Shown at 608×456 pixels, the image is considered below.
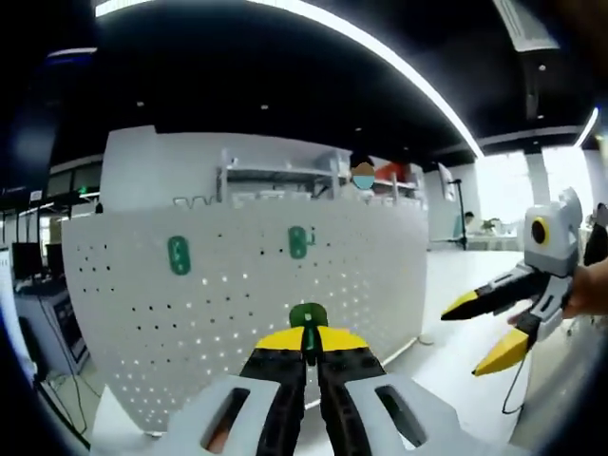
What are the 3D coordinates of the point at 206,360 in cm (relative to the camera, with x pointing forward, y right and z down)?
(20.4, -13.4, 17.0)

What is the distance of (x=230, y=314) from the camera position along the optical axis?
0.226 m

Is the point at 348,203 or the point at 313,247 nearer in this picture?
the point at 313,247

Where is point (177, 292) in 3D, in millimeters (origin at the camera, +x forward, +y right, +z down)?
(194, -154, 70)

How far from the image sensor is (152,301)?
177 millimetres

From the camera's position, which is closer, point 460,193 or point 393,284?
point 393,284

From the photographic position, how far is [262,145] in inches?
109.90

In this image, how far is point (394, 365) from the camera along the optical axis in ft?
1.215

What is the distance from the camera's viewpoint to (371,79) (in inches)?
74.24

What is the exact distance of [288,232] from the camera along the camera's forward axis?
269mm

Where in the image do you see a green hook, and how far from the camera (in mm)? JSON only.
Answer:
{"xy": [309, 317], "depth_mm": 121}

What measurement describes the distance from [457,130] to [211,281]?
160.77 inches

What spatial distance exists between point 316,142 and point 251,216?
337.7 centimetres

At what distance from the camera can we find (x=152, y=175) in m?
1.990

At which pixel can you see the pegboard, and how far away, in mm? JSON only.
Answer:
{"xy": [247, 286], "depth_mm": 239}

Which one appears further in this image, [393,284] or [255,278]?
[393,284]

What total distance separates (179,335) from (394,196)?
385.1 cm

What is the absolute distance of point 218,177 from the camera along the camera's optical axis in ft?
8.126

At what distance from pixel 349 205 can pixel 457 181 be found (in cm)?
206.4
